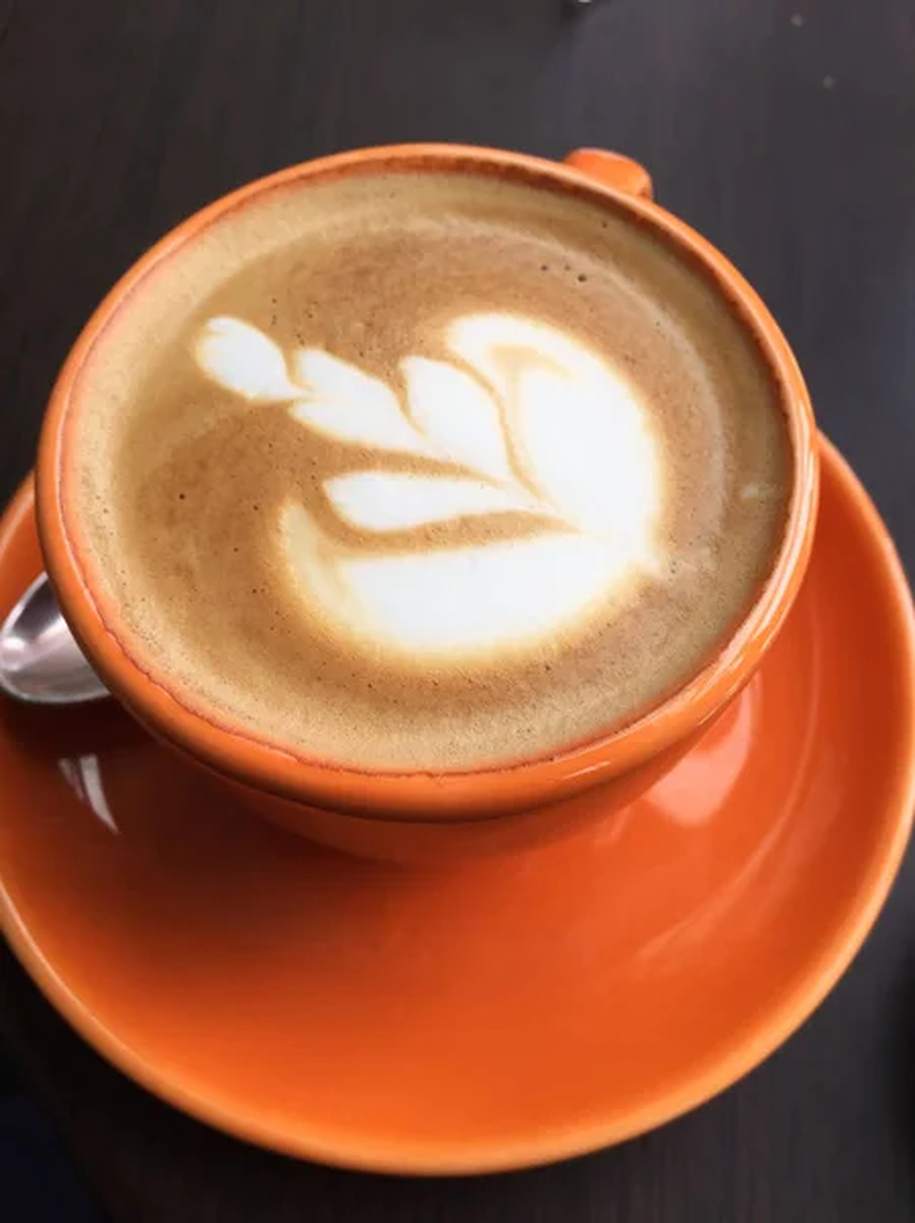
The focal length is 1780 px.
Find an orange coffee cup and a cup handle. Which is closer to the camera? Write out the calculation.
Orange coffee cup: pixel (447, 793), depth ≈ 21.2 cm
Cup handle: pixel (612, 172), depth ≈ 28.0 cm
Compare the depths: 21.2 < 28.0
Answer: orange coffee cup
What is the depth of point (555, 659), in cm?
22.9
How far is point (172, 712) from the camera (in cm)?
21.9
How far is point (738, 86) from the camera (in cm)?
35.7
